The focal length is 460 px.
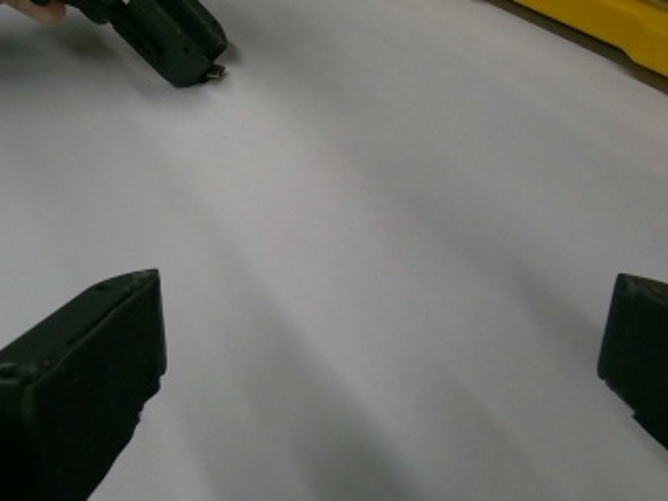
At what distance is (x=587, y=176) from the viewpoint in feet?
0.57

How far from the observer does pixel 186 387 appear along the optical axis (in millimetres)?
143

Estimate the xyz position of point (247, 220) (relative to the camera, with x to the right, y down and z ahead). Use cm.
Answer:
(-3.4, -1.2, 17.8)

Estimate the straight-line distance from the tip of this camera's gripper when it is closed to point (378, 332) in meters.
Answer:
0.04

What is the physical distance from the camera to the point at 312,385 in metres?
0.14

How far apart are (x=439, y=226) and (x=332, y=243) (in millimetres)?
40

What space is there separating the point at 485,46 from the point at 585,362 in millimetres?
160

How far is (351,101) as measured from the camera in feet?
0.69

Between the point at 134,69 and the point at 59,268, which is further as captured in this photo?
the point at 134,69

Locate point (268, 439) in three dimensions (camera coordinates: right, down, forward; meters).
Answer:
(-0.019, 0.055, 0.132)

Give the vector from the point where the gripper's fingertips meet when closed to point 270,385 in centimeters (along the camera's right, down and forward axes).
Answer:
(-2.9, 3.5, 2.9)

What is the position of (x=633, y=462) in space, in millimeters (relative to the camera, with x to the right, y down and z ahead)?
(80, 57, 120)

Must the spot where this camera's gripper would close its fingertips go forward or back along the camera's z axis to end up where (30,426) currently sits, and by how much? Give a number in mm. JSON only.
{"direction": "back", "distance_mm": 60}

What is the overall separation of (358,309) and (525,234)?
67 mm

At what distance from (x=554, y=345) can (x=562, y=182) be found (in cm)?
6.8

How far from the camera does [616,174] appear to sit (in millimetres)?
173

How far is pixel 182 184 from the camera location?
0.19m

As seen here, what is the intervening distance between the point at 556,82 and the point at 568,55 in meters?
0.02

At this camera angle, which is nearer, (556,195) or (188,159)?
(556,195)

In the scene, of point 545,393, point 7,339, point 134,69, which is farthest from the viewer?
point 134,69

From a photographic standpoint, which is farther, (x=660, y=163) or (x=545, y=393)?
(x=660, y=163)

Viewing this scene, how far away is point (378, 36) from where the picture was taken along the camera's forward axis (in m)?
0.23

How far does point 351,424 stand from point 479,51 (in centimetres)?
18.6

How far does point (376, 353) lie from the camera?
5.65 inches

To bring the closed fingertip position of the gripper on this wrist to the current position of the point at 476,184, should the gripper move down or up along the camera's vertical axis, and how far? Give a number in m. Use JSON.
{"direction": "up", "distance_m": 0.032}

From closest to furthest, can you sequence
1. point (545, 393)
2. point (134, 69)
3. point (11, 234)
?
point (545, 393)
point (11, 234)
point (134, 69)

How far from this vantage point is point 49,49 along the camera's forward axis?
26.2 cm
